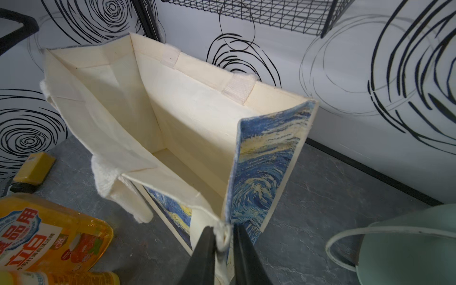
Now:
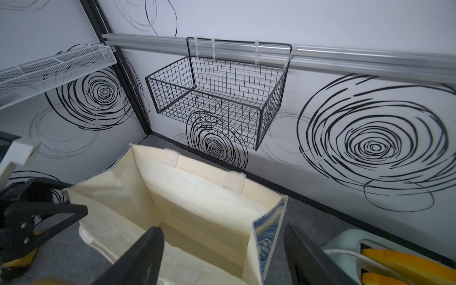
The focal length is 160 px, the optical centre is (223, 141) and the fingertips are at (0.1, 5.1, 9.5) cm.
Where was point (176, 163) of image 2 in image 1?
[175, 62]
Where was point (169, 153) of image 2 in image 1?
[169, 49]
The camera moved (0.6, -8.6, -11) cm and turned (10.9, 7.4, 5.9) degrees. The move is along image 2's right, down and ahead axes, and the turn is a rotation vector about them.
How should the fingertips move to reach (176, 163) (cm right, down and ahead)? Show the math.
Match in image 1: (175, 62)
Lens distortion: small, but non-square pixels can throw off triangulation
Depth by eye ≈ 33.2 cm
Right of the camera ≈ -9.7 cm
Down from the camera ≈ 4.1 cm
Offset = (right, down, depth) - fingertips = (-9.7, 4.1, 33.2) - (0.1, 5.1, 9.5) = (-9.8, -1.0, 23.7) cm
If I closed now, would that point be between the fingertips? no
